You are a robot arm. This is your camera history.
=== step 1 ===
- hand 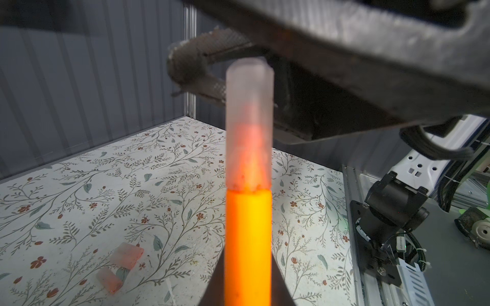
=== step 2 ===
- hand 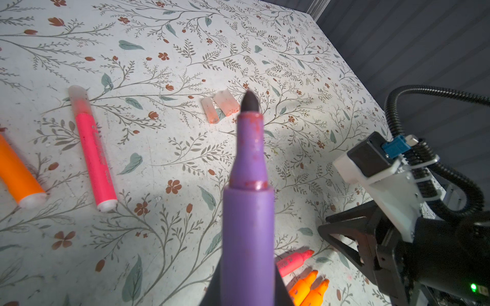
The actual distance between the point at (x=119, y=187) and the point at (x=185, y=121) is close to 107 millimeters.
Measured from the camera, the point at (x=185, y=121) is 238 millimeters away.
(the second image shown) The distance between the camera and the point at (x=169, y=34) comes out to 298 millimeters.
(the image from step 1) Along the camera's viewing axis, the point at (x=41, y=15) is 365 millimeters out.
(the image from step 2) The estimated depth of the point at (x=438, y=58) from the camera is 470 millimeters.
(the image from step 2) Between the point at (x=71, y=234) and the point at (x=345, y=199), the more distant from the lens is the point at (x=345, y=199).
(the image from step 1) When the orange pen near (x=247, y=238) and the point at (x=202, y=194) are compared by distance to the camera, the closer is the orange pen near (x=247, y=238).
